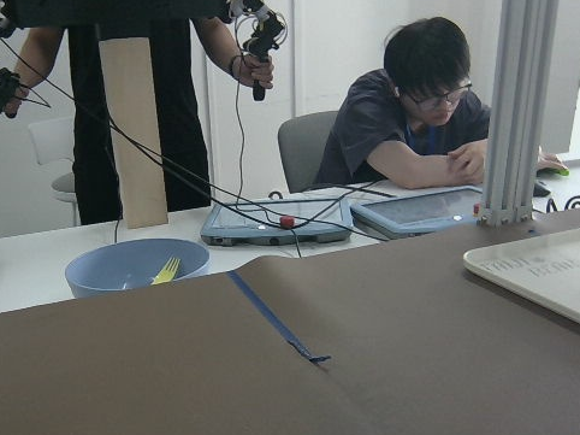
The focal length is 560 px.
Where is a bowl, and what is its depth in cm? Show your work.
Position in the image: (124, 265)
Opposite edges: (65, 276), (207, 251)
Size in the image = sqrt((207 - 65)**2 + (276 - 251)**2) = 144 px
Physical size ~ 19.5 cm
Depth = focal length * physical size / size in the image = 560 * 19.5 / 144 = 75.8 cm
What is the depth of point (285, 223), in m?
1.051
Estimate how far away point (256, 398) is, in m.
0.438
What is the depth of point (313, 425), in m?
0.402
